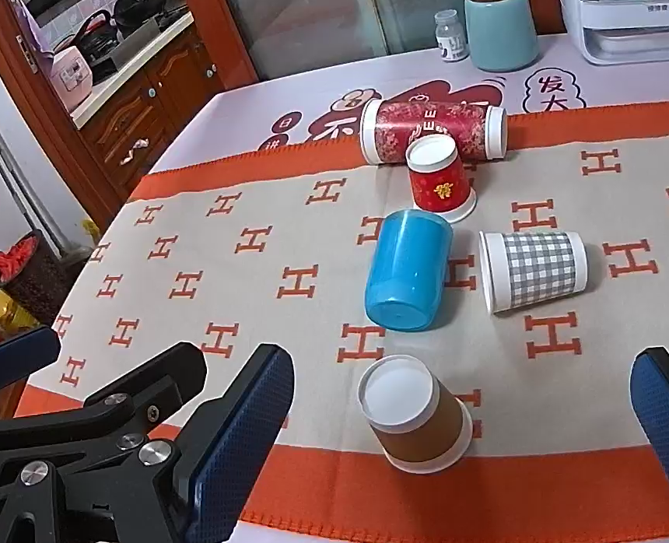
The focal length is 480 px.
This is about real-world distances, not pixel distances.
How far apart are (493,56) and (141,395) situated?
776 mm

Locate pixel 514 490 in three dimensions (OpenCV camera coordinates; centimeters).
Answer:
(13.2, 17.8, 33.3)

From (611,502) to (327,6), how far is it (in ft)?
3.371

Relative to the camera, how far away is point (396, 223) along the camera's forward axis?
1.582 feet

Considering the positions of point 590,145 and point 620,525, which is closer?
point 620,525

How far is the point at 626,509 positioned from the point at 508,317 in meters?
0.216

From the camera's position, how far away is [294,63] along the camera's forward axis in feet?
3.517

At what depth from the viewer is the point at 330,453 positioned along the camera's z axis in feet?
1.377

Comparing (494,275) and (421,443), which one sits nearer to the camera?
(421,443)

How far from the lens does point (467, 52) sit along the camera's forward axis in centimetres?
81.4

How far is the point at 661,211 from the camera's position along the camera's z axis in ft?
1.425

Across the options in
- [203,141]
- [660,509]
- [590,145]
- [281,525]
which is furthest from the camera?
[203,141]

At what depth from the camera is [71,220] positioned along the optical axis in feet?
5.754

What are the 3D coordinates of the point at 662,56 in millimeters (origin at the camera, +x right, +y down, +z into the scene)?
(533, -364, 603)

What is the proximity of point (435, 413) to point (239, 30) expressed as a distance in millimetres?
1010

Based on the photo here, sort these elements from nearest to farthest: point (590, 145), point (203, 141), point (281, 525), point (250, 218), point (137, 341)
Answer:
point (281, 525) → point (590, 145) → point (137, 341) → point (250, 218) → point (203, 141)

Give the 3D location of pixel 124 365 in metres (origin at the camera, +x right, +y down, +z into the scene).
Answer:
(-0.295, 0.129, 0.606)

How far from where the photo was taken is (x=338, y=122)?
0.807 m

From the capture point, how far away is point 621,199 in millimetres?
467

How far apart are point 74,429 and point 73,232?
198.1 centimetres

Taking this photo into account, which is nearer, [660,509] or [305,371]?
[660,509]

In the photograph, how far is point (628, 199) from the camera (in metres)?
0.463

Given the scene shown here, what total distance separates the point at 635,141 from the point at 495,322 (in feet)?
1.079
